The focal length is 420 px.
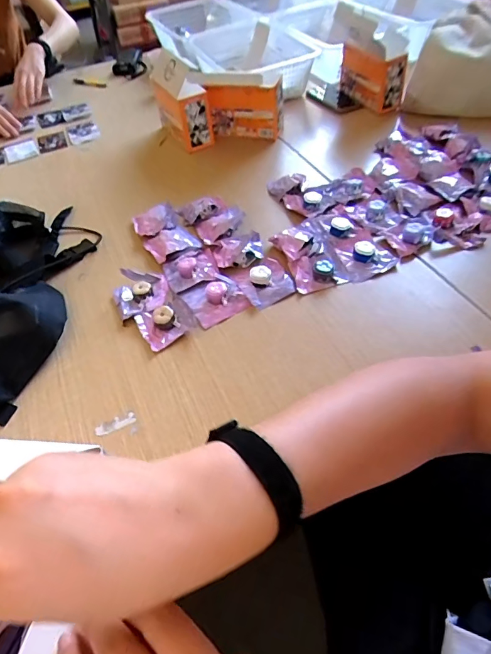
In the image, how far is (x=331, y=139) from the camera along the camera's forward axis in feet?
3.253

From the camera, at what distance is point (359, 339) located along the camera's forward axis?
1.964 ft

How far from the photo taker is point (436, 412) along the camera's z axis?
0.321 metres

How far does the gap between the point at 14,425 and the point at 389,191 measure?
0.729 m

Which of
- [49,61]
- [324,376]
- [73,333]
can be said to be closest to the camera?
[324,376]

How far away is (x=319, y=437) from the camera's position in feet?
0.916

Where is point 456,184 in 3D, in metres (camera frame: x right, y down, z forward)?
(0.382, -0.258, 0.760)

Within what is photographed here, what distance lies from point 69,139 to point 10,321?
710mm

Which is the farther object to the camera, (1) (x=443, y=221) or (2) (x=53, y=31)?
(2) (x=53, y=31)

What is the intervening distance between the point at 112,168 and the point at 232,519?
3.073 ft

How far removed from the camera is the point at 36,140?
3.608ft

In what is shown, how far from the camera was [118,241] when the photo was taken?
79.3 cm

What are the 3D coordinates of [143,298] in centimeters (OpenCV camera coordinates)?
(-16.3, -4.6, 67.4)

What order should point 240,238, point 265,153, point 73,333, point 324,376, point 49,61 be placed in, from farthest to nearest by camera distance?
point 49,61, point 265,153, point 240,238, point 73,333, point 324,376

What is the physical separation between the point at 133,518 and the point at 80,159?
39.80 inches

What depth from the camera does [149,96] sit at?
1.250 metres

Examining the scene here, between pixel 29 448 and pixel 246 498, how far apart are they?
20.3 cm

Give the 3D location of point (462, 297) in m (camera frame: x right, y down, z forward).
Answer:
(0.319, -0.043, 0.619)

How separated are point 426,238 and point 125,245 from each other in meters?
0.528

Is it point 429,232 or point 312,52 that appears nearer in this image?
point 429,232

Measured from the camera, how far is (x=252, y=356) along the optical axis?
59.4 centimetres

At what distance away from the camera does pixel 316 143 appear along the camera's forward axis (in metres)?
1.001

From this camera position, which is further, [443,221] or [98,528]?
[443,221]
